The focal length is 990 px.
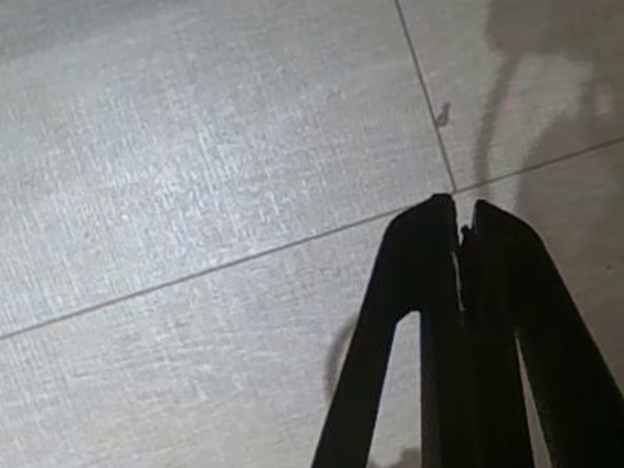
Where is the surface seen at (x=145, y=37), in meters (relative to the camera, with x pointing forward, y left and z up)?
(0.468, 0.075, 0.091)

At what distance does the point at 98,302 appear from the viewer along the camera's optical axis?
0.498 metres

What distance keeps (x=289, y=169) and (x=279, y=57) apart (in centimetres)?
5.3

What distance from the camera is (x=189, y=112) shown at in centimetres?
47.4

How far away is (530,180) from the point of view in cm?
47.0

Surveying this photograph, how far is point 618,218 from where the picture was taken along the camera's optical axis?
0.473 m

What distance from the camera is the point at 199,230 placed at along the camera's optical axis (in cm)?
48.7

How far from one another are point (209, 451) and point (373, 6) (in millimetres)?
236

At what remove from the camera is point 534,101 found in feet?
1.518

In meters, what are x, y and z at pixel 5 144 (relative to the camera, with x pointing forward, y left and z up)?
(0.483, 0.144, 0.043)

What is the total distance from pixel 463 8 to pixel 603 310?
16.2 cm

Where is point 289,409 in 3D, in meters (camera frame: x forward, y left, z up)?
(0.504, 0.010, -0.089)

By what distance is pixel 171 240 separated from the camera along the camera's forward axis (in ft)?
1.602

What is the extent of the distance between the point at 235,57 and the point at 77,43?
0.242 feet

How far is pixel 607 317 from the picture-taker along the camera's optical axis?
19.07 inches

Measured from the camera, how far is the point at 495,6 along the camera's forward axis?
45.5 centimetres
